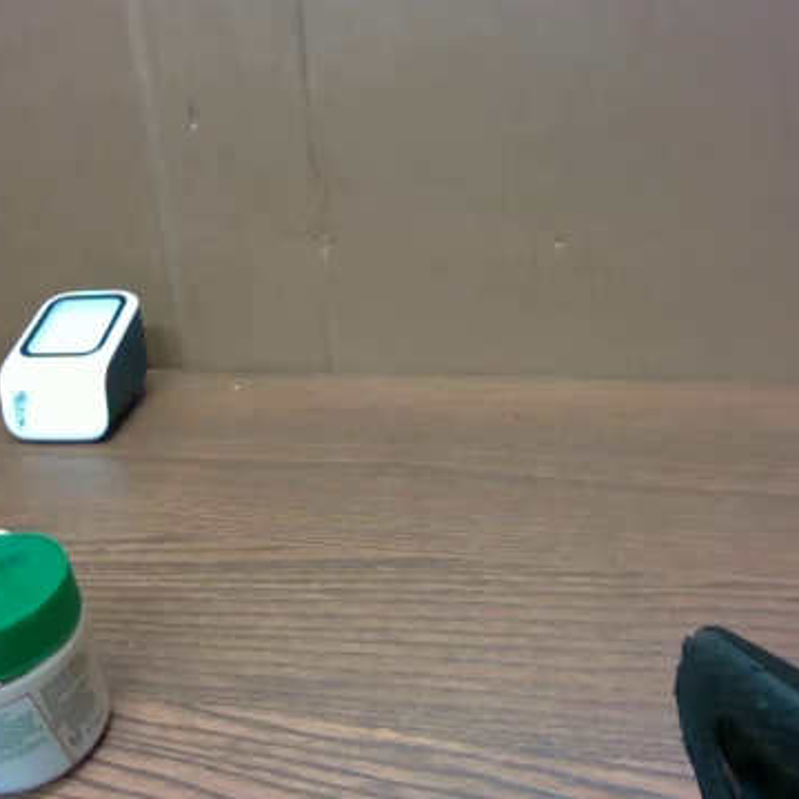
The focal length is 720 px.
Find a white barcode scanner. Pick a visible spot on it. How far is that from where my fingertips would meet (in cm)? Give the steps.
Where the fingertips would meet: at (333, 660), depth ≈ 9.5 cm
White barcode scanner: at (72, 369), depth ≈ 54.9 cm
Forward = object depth - fingertip depth = 54.9 - 9.5 = 45.4 cm
Right of the fingertips ≈ -20.1 cm
Down from the fingertips ≈ -5.5 cm
Distance = √(forward² + right² + down²) = √(45.4² + (-20.1)² + (-5.5)²) = 50.0 cm
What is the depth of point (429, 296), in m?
0.610
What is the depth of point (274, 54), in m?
0.556
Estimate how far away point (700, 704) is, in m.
0.089
